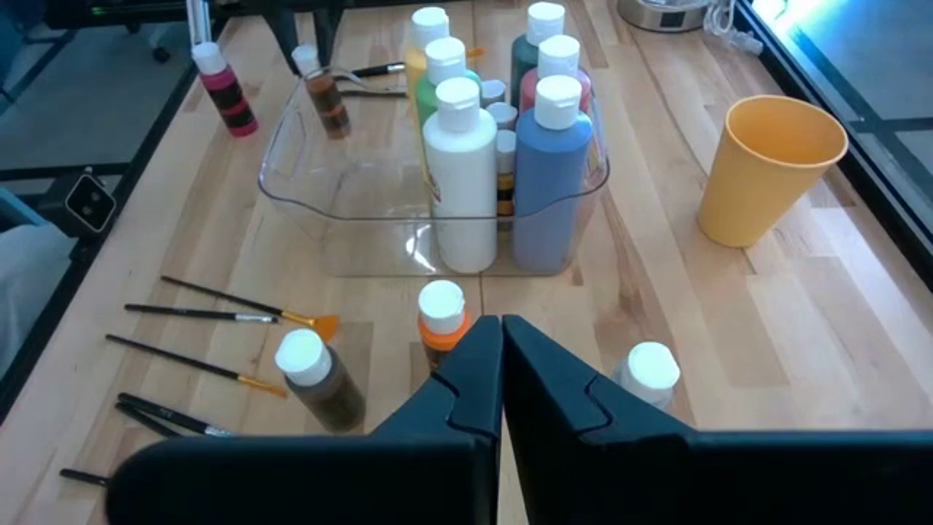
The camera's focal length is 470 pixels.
[request] Depth estimate for the white-capped small paint bottle seen at (646, 374), please.
(A) 12.0 cm
(B) 24.4 cm
(C) 49.3 cm
[reply] B
[request] Test: the orange cup width greater than 3.5 cm?
(A) Yes
(B) No
[reply] A
[request] Could you tell me the width of the white cap seen at (302, 356)?
(A) 10.3 cm
(B) 5.7 cm
(C) 3.1 cm
[reply] C
